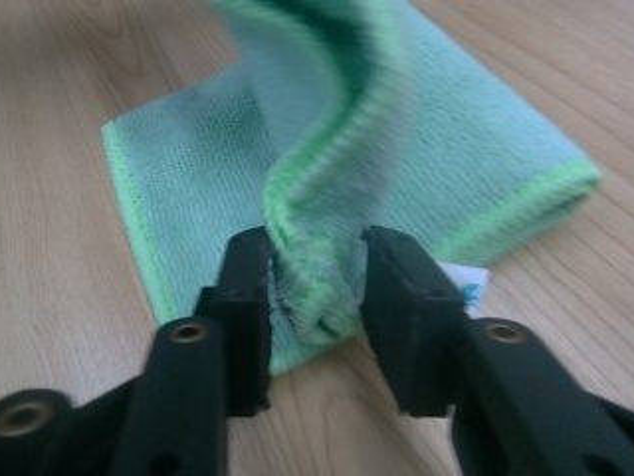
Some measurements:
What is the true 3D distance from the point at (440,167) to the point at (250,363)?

Approximately 9.5 centimetres.

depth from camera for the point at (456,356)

Approximately 7.2 centimetres.

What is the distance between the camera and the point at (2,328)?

Approximately 14.4 centimetres.

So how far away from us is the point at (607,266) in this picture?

Approximately 12.8 centimetres.

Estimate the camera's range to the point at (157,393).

Approximately 5.6 centimetres.

